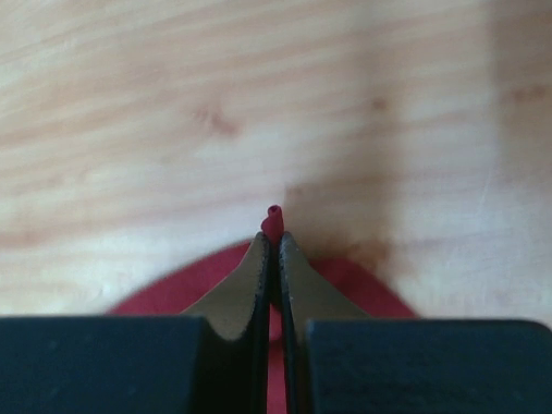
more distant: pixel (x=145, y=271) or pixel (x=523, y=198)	pixel (x=145, y=271)
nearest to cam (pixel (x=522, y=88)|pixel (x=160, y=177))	pixel (x=522, y=88)
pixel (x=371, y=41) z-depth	5.3 in
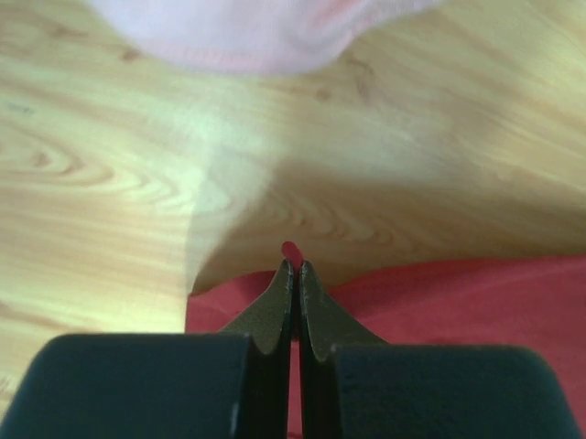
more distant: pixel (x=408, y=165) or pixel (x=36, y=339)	pixel (x=36, y=339)
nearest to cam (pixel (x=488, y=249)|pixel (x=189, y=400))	pixel (x=189, y=400)
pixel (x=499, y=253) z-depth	9.1 in
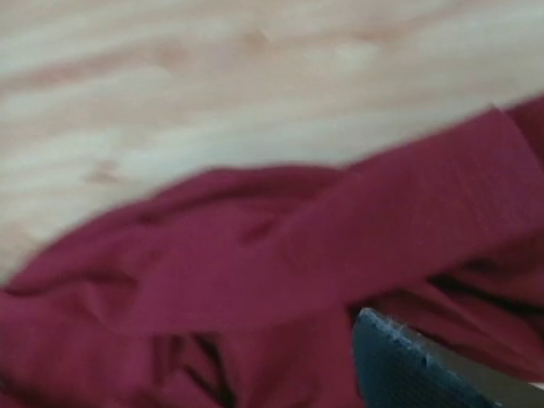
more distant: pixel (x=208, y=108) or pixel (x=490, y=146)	pixel (x=208, y=108)
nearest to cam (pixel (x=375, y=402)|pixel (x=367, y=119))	pixel (x=375, y=402)
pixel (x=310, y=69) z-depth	11.9 in
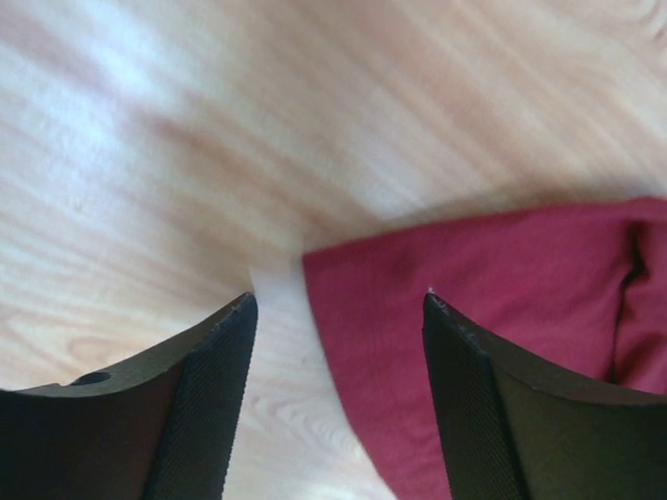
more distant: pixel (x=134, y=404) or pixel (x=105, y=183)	pixel (x=105, y=183)
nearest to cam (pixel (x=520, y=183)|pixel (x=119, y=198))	pixel (x=119, y=198)
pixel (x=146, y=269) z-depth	5.4 in
